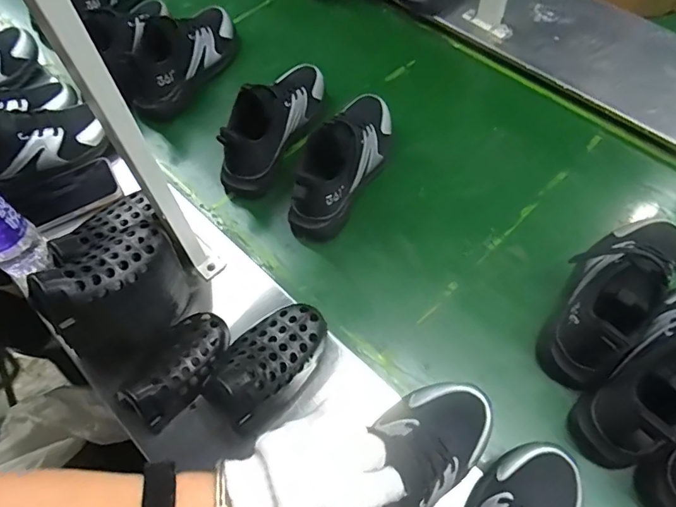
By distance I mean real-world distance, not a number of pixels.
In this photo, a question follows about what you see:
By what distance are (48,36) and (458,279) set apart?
861mm

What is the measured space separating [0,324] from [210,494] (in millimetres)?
1313

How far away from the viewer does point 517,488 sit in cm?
42.4

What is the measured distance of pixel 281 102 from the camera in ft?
2.193

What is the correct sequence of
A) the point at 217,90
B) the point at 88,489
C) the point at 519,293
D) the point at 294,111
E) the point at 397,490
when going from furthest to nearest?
1. the point at 217,90
2. the point at 294,111
3. the point at 519,293
4. the point at 397,490
5. the point at 88,489

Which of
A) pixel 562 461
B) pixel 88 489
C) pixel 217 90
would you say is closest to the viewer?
pixel 88 489

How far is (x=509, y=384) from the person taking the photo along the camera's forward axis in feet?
1.851

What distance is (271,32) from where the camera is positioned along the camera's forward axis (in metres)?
0.864

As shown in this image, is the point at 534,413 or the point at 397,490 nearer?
the point at 397,490

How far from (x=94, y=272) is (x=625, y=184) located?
0.748 m

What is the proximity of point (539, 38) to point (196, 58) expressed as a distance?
1.889 feet

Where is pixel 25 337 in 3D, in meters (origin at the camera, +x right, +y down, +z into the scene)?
(-0.927, 0.248, 1.393)

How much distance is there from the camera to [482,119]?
0.842m

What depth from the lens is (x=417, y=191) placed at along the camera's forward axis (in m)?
0.695

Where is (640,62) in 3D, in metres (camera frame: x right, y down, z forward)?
(0.530, -0.334, 0.823)

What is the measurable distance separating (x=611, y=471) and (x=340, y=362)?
32.0 cm

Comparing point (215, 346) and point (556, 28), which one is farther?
point (556, 28)

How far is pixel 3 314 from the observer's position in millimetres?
1301

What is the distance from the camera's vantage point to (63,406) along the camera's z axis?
1.017m

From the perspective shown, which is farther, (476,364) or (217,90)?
(217,90)

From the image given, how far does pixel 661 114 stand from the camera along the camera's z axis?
76.7 cm

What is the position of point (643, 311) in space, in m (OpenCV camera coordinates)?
(0.322, 0.061, 0.495)

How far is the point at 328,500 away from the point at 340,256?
0.365 metres
